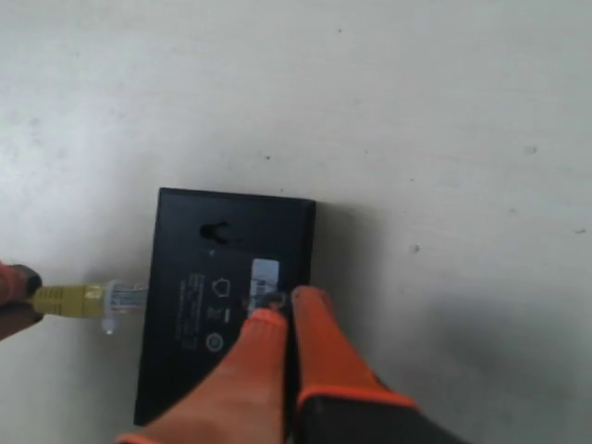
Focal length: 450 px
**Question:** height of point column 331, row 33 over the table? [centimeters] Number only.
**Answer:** 0.0

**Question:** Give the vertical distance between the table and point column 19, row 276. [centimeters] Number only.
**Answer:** 2.7

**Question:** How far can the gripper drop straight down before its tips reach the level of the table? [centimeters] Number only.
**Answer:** 4.8

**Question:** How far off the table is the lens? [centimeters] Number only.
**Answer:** 16.6

